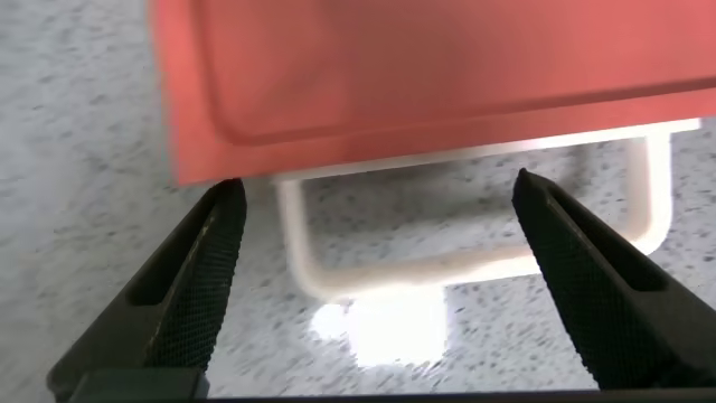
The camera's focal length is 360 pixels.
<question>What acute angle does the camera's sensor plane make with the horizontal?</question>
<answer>6°</answer>
